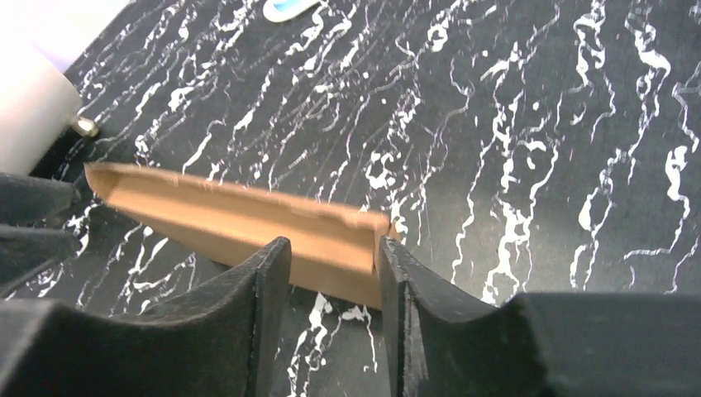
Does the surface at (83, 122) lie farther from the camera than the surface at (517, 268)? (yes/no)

yes

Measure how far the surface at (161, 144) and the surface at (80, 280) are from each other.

7.1 inches

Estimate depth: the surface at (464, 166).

13.5 inches

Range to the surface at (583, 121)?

13.2 inches

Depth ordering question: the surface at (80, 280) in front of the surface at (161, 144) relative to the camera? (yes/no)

yes

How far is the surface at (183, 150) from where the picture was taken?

17.2 inches

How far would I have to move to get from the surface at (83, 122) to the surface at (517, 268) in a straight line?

21.6 inches

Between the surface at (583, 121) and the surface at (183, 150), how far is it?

17.2 inches

